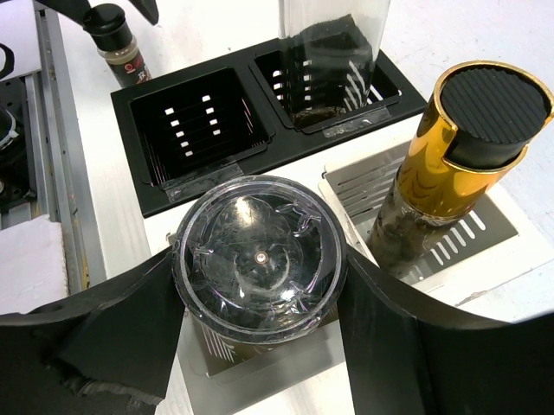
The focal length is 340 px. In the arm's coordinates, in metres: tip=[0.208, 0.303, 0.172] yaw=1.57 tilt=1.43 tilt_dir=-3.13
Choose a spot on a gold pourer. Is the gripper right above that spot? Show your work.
Gold pourer: at (487, 108)
Where the gripper would land: (262, 250)
Gap right in the image ≈ 0.087 m
Gap up in the image ≈ 0.037 m
Image right, in the arm's axes = (cos(yaw), sin(yaw)) = (cos(1.57), sin(1.57)) = (0.001, 1.000)
Image up, in the arm's axes = (-sin(yaw), cos(yaw)) = (-1.000, 0.001)
Move = gap right × image right + gap up × image up = 0.087 × (0.001, 1.000) + 0.037 × (-1.000, 0.001) = (-0.037, 0.087) m
New position = tip + move = (0.208, 0.303) + (-0.037, 0.087) = (0.171, 0.390) m
Distance to move = √((-0.037)² + 0.087²) = 0.095 m
Lined up (within 0.02 m)? 0.095 ≥ 0.02, so no
